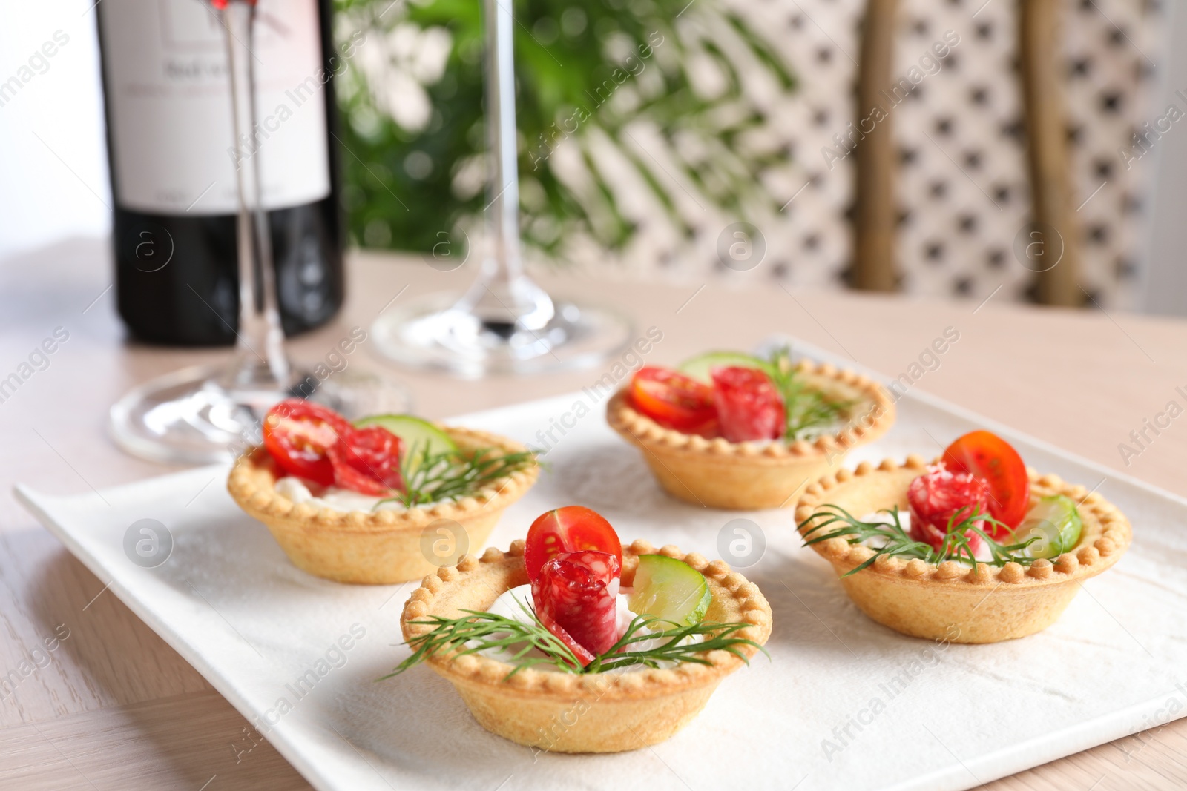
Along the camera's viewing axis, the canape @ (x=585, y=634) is 0.337 metres out.
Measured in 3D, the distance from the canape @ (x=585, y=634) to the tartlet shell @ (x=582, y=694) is 0.019 metres.
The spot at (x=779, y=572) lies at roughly 0.401 metres from the camera.
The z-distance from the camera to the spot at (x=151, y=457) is 0.476 metres.
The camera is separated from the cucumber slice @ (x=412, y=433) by 0.424 metres.
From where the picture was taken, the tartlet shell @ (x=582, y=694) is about 0.319 metres away.
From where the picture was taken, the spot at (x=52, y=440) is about 0.496 metres away.
